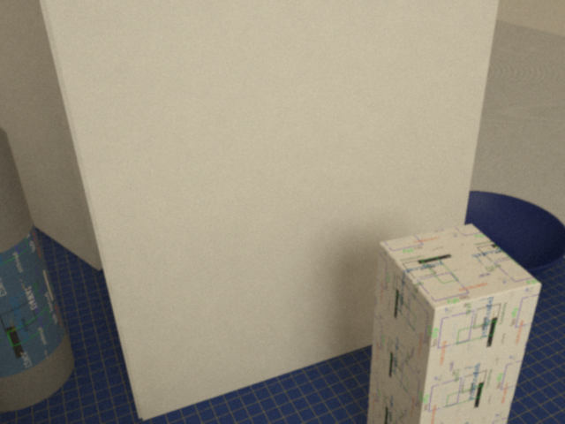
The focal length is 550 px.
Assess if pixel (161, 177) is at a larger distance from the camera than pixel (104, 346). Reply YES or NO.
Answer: NO.
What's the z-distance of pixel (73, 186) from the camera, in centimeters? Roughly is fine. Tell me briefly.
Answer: Pixel (73, 186) is at a depth of 62 cm.
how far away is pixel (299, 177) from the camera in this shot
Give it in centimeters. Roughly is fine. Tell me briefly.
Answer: The image puts pixel (299, 177) at a depth of 42 cm.
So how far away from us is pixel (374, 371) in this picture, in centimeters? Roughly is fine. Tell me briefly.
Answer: The camera's distance to pixel (374, 371) comes out to 40 cm.
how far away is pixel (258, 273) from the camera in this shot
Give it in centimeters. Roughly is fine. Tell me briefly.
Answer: The depth of pixel (258, 273) is 45 cm.
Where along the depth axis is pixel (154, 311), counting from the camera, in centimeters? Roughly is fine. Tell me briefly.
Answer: In camera coordinates, pixel (154, 311) has a depth of 43 cm.
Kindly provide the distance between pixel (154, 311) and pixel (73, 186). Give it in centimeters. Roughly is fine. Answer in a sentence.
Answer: Taking depth into account, pixel (154, 311) and pixel (73, 186) are 26 cm apart.
